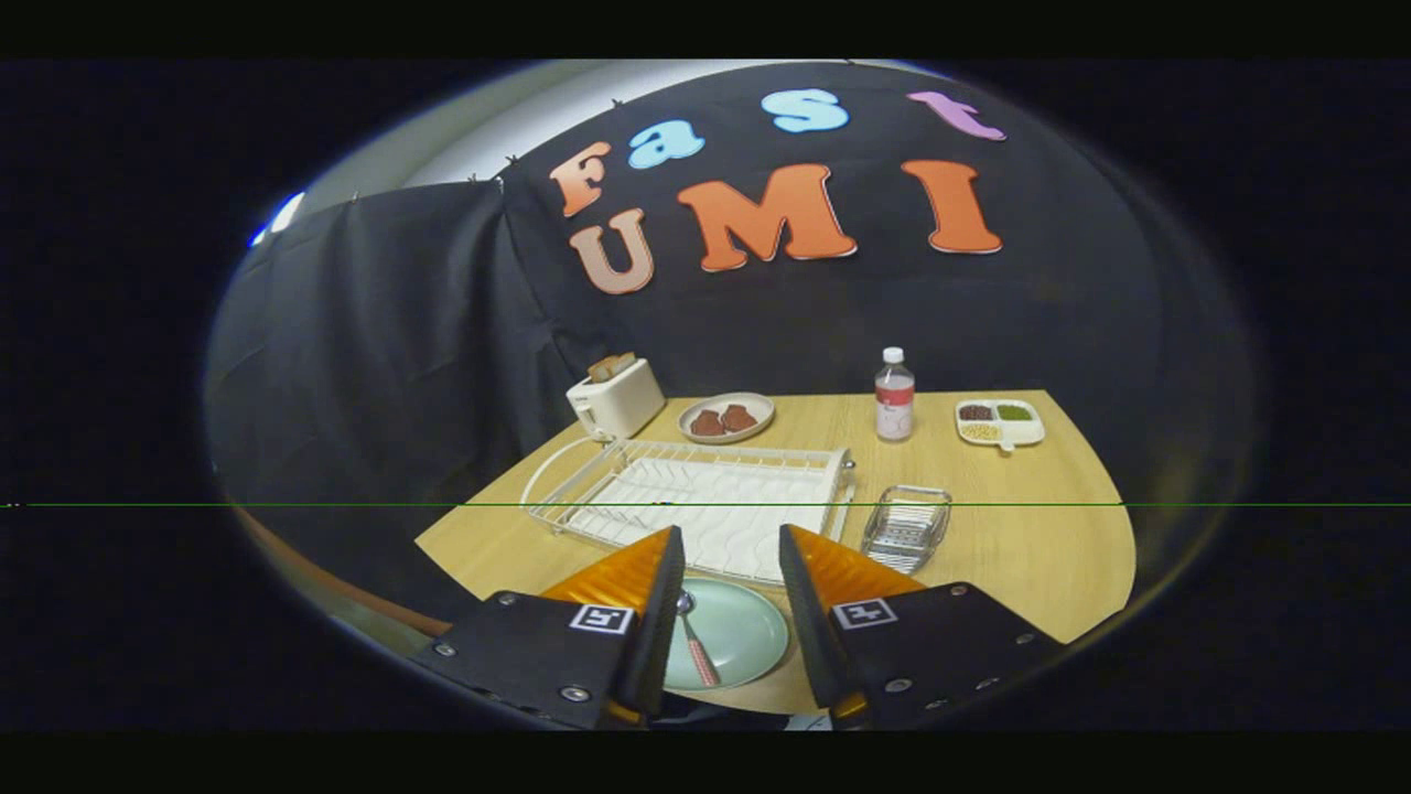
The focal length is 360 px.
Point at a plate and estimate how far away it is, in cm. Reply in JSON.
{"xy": [756, 404], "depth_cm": 80.1}
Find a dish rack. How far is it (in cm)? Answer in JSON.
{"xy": [722, 492], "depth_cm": 55.3}
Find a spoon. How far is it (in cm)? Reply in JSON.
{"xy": [708, 665], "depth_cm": 26.9}
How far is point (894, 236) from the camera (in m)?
0.621
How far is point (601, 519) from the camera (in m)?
0.543
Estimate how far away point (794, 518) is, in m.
0.456
